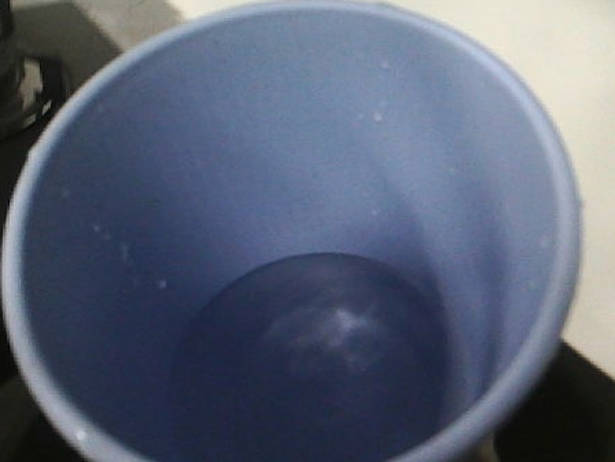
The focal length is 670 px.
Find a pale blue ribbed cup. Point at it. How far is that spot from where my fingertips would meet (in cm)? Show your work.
Where the fingertips would meet: at (309, 367), depth: about 11.7 cm
Pale blue ribbed cup: at (265, 134), depth: about 13.6 cm
Ahead = object depth - fingertip depth = 13.6 - 11.7 = 1.9 cm
Right of the fingertips: about -0.9 cm
Down from the fingertips: about -4.2 cm
Total distance = sqrt(ahead^2 + right^2 + down^2) = sqrt(1.9^2 + (-0.9)^2 + (-4.2)^2) = 4.7 cm
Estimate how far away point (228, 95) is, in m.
0.129
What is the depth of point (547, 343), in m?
0.079
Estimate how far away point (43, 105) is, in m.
0.614
